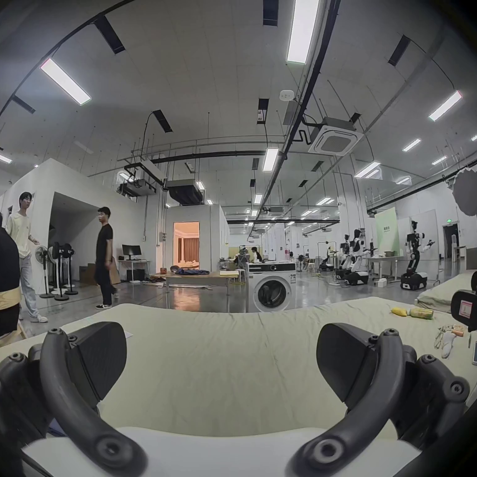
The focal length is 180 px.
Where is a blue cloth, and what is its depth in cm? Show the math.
Position in the image: (182, 270)
Edge pixels: (176, 271), (209, 273)
Size in the image = √((209 − 176)² + (273 − 271)²) = 33 px
Actual size ≈ 39.1 cm
Distance = focal length × actual size / size in the image = 180 × 39.1 / 33 = 213.3 cm
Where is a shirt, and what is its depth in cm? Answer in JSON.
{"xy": [101, 251], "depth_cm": 251.5}
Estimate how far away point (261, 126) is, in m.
5.21
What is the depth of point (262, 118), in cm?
482.7
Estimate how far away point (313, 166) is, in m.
7.70
